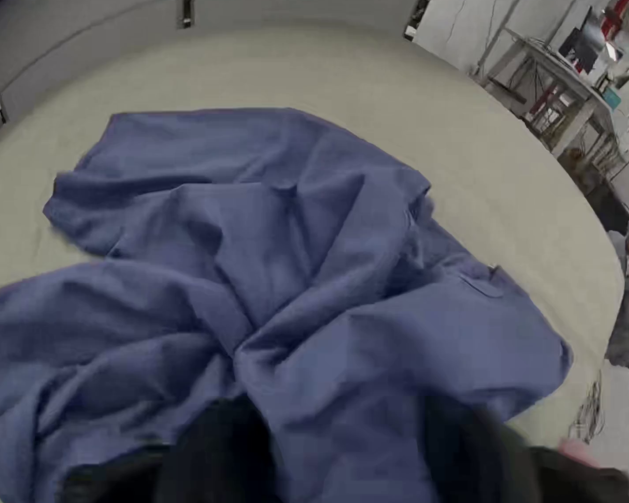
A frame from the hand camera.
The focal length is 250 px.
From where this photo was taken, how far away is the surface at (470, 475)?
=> Its depth is about 5.6cm.
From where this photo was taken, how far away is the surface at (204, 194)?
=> Its depth is about 17.4cm.
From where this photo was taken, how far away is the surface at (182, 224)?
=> Its depth is about 17.0cm.
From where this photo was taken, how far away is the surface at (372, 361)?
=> Its depth is about 11.3cm.
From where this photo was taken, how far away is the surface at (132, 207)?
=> Its depth is about 15.4cm.
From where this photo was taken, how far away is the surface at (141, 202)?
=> Its depth is about 16.5cm.
